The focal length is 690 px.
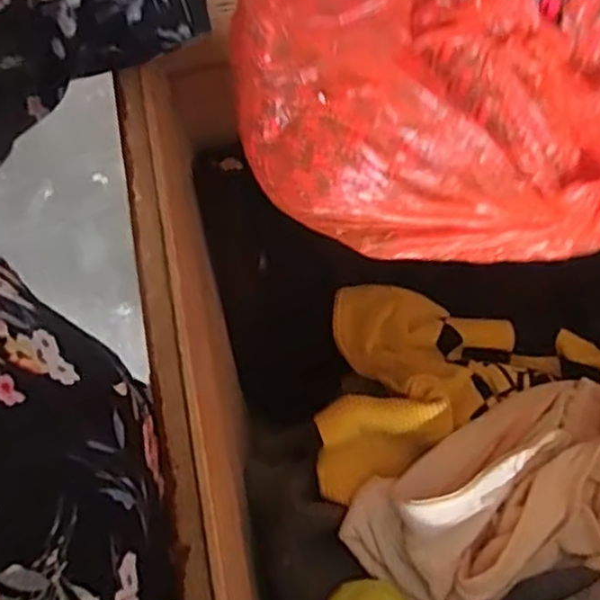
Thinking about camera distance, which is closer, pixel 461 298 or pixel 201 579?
pixel 201 579

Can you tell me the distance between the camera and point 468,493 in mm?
463

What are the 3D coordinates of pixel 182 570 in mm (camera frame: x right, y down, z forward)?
(-53, 123, 350)

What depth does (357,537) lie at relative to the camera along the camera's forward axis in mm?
493

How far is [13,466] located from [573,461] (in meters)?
0.402

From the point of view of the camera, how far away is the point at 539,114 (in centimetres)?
32.1

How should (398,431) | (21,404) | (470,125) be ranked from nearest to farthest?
1. (21,404)
2. (470,125)
3. (398,431)

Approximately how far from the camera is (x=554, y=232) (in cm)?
35.6

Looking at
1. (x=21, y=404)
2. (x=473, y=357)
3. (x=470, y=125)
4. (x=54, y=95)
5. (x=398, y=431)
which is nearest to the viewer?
(x=21, y=404)

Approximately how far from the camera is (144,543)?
0.305 m

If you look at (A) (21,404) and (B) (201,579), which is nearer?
(A) (21,404)

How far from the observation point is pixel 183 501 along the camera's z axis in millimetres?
357

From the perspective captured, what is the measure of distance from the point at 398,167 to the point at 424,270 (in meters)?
0.319

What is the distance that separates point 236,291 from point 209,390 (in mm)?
190

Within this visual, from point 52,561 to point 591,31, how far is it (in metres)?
0.303

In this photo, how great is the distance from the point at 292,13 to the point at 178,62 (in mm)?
220

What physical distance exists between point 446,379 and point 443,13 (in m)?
0.325

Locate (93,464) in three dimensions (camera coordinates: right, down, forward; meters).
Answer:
(-0.075, 0.058, 0.273)

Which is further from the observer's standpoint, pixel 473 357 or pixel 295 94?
pixel 473 357

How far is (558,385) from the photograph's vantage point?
591mm

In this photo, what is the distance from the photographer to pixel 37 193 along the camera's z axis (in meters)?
1.531

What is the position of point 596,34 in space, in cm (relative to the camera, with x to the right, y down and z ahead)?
(13.8, -12.3, 29.5)

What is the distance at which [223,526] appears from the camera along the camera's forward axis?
1.436ft
